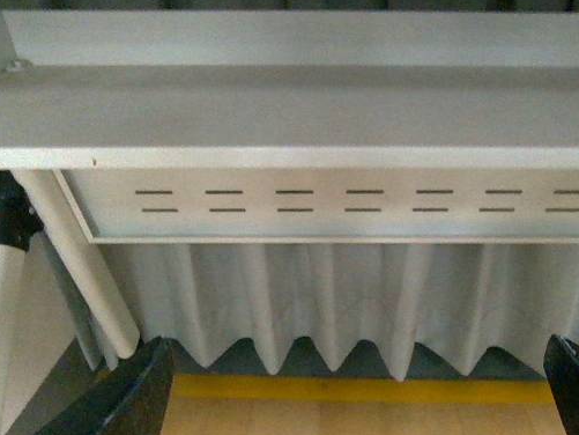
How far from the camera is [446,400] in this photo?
761mm

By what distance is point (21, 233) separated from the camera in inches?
23.25

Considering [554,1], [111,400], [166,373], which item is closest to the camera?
[111,400]

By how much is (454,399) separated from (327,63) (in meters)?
0.588

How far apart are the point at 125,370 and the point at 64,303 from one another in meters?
0.748

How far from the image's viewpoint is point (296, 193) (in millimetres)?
597

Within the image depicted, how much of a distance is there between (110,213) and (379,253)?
0.386m

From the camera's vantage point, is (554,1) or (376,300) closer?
(554,1)

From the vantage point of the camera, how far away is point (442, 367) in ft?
2.666

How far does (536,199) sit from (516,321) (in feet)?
0.831

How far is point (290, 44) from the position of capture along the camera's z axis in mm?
521

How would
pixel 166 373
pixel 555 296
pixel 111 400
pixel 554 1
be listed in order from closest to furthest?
pixel 111 400 < pixel 166 373 < pixel 554 1 < pixel 555 296

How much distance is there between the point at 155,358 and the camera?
0.293 ft

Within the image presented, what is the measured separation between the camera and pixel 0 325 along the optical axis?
51.6cm

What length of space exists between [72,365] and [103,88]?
0.478m

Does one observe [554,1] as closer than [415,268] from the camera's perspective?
Yes

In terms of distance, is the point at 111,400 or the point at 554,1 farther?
the point at 554,1

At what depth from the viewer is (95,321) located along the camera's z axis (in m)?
0.763

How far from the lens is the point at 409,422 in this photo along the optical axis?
728 mm

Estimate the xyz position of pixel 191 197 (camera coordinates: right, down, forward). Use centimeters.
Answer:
(-12.5, -2.5, 60.1)

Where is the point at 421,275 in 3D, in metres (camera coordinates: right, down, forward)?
(0.197, 0.087, 0.678)

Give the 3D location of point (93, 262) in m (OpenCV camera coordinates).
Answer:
(-0.262, 0.060, 0.623)

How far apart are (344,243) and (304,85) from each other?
0.261 m
